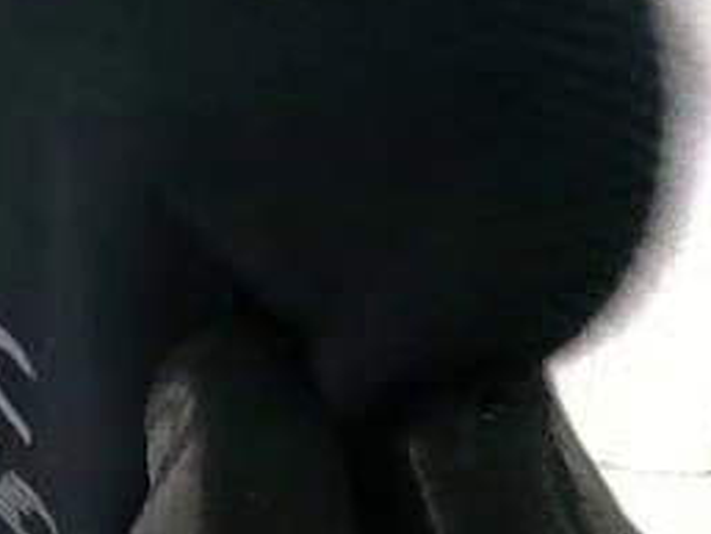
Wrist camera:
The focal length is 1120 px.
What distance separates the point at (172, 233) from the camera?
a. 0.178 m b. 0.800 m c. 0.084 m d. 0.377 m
c
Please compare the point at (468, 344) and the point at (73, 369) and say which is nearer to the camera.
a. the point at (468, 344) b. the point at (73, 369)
a
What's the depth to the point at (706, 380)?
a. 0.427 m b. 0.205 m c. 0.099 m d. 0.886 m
d
